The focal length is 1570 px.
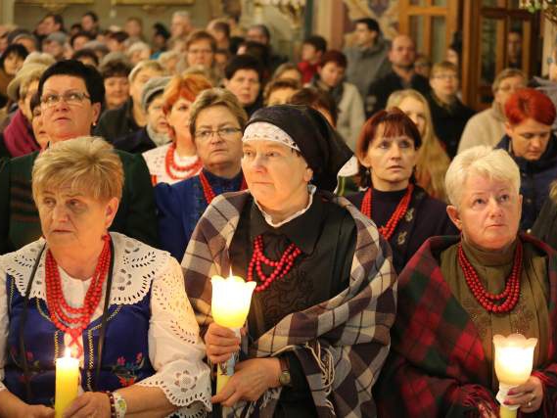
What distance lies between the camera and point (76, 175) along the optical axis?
5.22m

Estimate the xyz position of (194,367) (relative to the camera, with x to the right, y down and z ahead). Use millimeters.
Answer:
(-284, 534, 5298)

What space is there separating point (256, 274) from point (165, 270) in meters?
0.41

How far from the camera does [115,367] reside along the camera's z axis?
17.2 ft

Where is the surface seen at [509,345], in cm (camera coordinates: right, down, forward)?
(72, 42, 487)

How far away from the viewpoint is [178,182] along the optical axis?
23.3ft

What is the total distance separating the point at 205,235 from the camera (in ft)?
18.7

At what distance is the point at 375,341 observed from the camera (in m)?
5.56

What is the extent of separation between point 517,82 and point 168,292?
6.93m

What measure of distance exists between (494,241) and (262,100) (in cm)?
598

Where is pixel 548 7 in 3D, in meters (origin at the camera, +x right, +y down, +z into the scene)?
(1.87, -1.40, 10.89)

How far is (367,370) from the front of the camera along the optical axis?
18.2ft

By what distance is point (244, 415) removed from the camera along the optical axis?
5.44 m

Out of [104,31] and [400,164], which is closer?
[400,164]

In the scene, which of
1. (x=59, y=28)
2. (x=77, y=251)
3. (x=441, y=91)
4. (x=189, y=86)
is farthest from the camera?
(x=59, y=28)

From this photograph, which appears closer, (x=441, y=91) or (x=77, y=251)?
(x=77, y=251)

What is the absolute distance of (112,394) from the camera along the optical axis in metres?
5.10

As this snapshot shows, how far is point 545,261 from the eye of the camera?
5.74m

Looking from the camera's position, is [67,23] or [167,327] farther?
[67,23]

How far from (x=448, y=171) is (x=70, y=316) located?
1550 mm

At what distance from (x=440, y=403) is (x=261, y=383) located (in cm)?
66

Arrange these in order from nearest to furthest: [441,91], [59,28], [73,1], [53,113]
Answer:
[53,113] → [441,91] → [59,28] → [73,1]

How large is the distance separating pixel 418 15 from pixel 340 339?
11.4 metres
